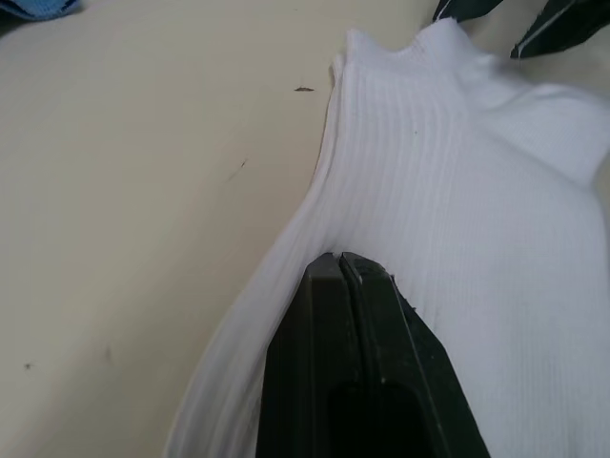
Prompt: Is the camera more than 2 inches away from the surface at 254,402?
Response: yes

Prompt: Which is closer to the camera if you compare the ribbed fabric at 457,191 and the surface at 517,408?
Response: the surface at 517,408

Prompt: Depth of the surface at 522,294 from the viewer? No need to be exact.
Response: 4 inches

Prompt: how far is it the surface at 254,402 to the surface at 522,294
No need to be exact.
Response: 3 inches

